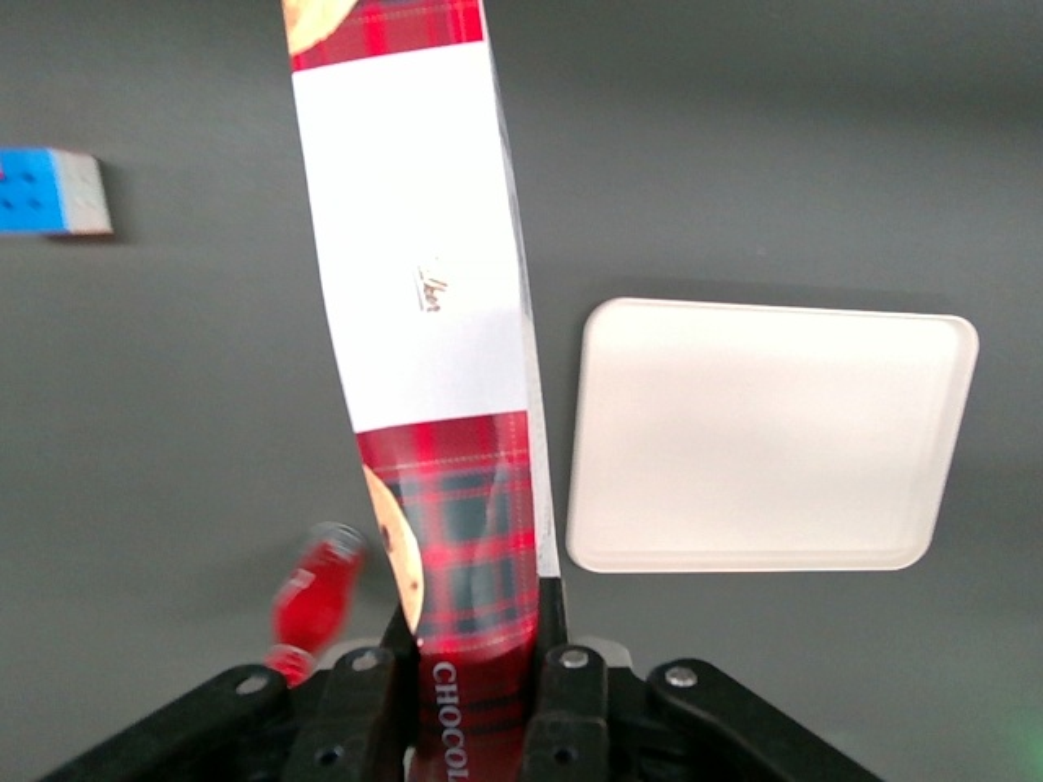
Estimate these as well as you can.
Would the tray at pixel column 758, row 432 get closer to the centre if the camera's view shifted right?
=> yes
The red bottle at pixel column 316, row 587 sits toward which compass direction, east or west, if this photo was taken with the camera level and looking south?
=> east
If only the right half of the picture were kept, would the tray at pixel column 758, row 432 be cropped out?
=> no
To hide the red bottle at pixel column 316, row 587, which half of the photo should you cover, the right or left?
=> left
